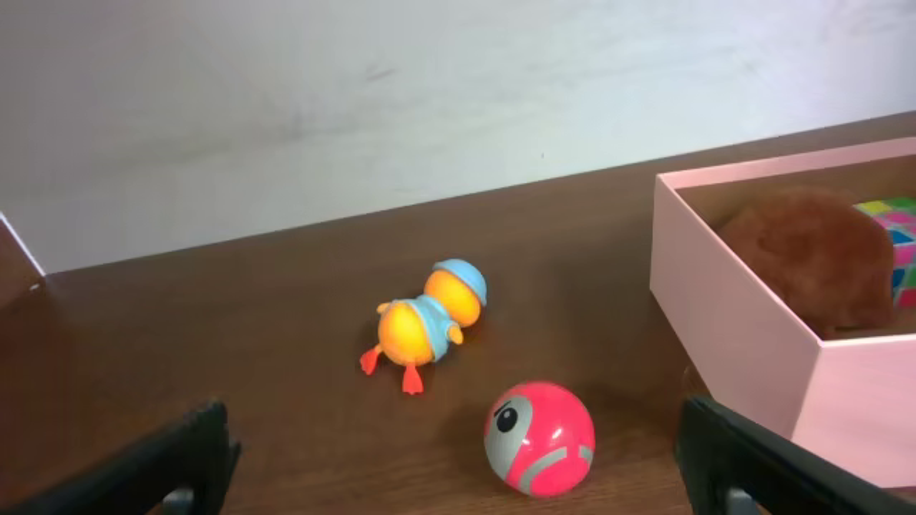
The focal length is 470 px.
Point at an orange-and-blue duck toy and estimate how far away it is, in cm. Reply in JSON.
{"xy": [421, 322], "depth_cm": 33.6}
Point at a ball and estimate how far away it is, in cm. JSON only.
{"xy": [538, 434], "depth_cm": 22.5}
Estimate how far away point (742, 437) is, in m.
0.075
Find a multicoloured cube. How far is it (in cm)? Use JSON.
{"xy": [892, 212], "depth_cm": 31.9}
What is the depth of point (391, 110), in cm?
57.0
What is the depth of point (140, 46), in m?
0.516
